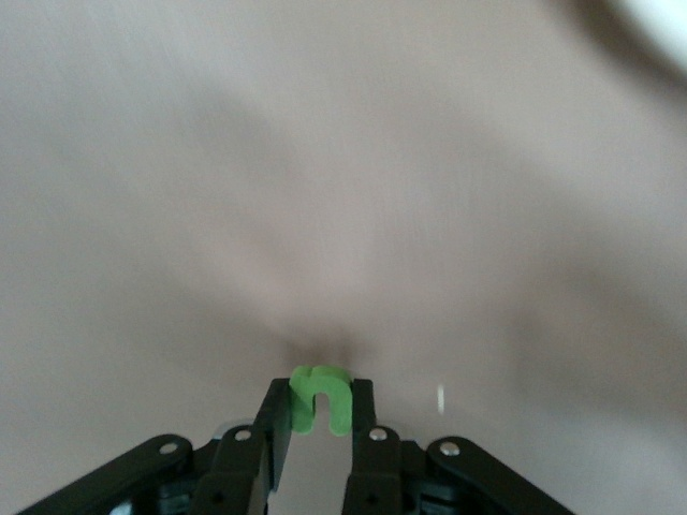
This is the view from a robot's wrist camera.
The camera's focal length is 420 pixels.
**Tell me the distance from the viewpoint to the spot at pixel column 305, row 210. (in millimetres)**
158

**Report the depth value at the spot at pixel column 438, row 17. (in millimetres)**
151

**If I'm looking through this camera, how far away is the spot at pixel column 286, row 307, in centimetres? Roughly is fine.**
16

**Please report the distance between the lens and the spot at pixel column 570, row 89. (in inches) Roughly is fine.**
6

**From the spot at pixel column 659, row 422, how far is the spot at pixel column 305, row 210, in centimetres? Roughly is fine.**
19

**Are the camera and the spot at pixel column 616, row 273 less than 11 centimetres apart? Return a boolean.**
False

